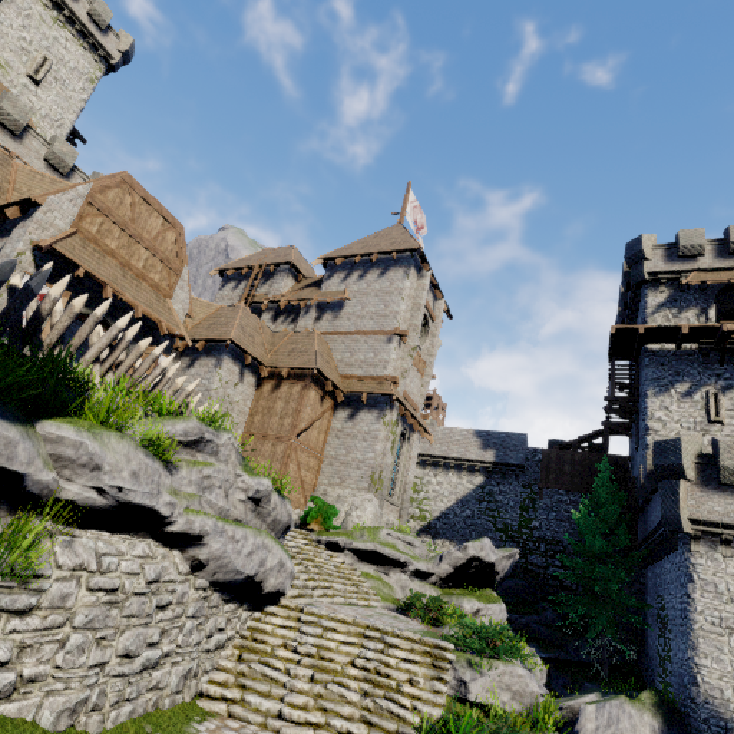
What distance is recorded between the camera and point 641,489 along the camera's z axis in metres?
24.6

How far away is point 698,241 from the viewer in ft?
95.8

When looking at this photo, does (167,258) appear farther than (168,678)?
Yes

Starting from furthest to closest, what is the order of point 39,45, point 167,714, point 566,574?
1. point 39,45
2. point 566,574
3. point 167,714

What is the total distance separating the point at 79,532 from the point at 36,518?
0.68 m

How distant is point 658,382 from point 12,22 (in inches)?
1876

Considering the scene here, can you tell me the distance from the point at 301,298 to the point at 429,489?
1934 cm

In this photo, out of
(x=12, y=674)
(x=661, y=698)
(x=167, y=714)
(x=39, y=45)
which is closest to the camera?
(x=12, y=674)

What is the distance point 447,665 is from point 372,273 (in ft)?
70.8

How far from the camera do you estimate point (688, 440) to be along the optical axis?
803 inches

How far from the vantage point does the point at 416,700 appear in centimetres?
986

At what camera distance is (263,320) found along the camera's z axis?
1063 inches

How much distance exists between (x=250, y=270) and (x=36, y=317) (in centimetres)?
2480

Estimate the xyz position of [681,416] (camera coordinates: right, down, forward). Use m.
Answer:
(17.47, 2.79, 26.33)

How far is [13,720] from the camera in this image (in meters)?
5.50

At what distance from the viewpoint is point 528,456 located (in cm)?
3598

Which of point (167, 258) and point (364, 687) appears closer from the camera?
point (364, 687)

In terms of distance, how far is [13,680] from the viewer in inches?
218

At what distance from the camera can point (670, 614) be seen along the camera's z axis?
20911 millimetres

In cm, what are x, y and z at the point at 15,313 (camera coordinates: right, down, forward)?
(-614, -93, 775)

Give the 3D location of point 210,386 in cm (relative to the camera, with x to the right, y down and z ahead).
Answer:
(-729, 90, 2081)

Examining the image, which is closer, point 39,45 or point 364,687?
point 364,687

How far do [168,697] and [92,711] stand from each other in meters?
1.92
